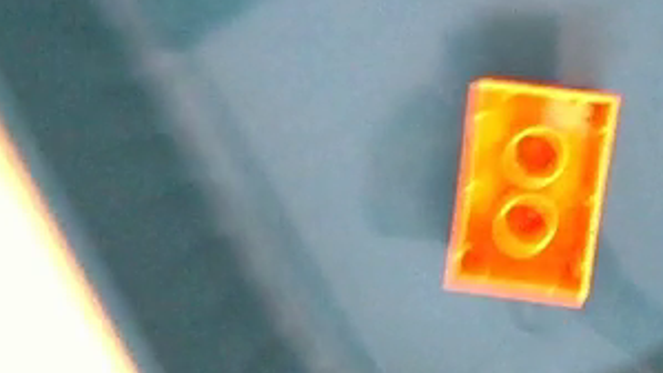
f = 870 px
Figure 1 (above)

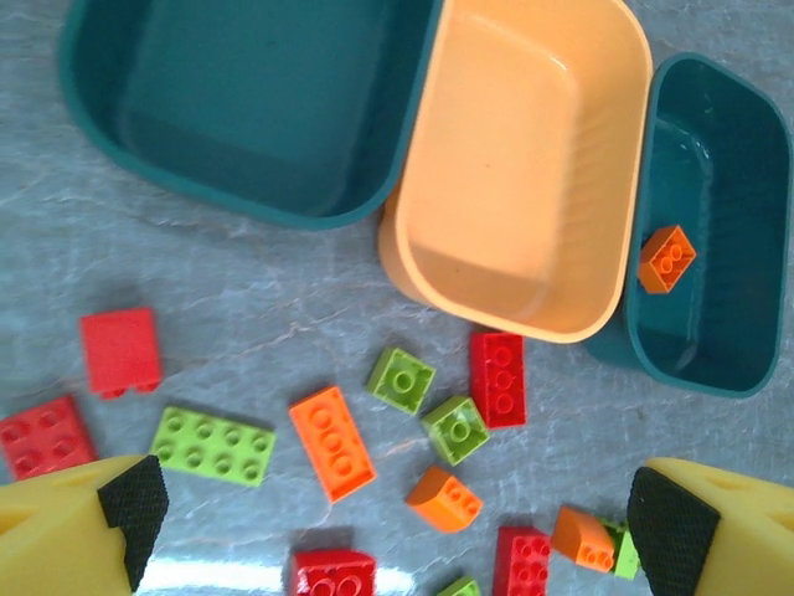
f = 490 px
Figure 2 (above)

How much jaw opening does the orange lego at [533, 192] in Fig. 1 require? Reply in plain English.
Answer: The orange lego at [533, 192] in Fig. 1 measures 1.3 inches across.
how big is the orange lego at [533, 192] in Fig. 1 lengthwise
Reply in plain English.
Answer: The object referred to as the orange lego at [533, 192] in Fig. 1 is roughly 2.0 inches long.
